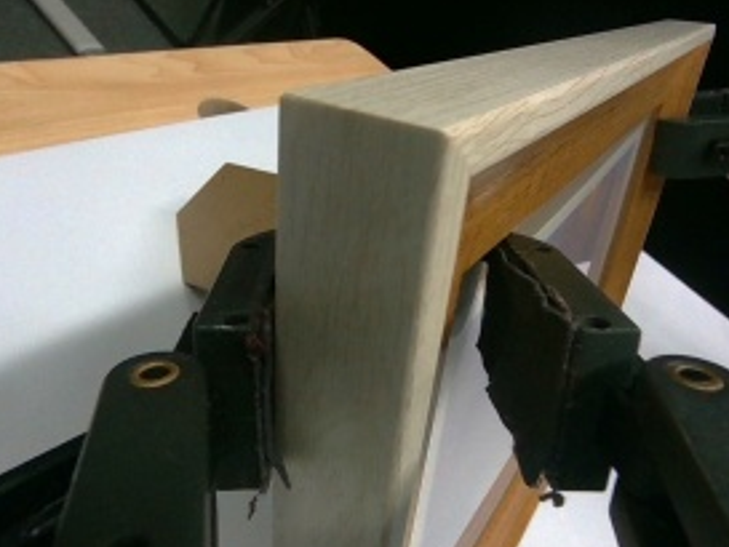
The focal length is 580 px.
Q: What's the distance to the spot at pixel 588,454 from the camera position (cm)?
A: 8.0 centimeters
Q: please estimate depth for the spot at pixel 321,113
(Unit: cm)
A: 7.0 centimeters
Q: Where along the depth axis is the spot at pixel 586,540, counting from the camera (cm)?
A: 27.8 centimeters
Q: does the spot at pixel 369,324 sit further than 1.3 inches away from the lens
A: Yes
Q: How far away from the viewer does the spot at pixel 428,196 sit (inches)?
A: 2.6 inches
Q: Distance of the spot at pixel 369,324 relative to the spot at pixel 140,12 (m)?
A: 1.860 meters
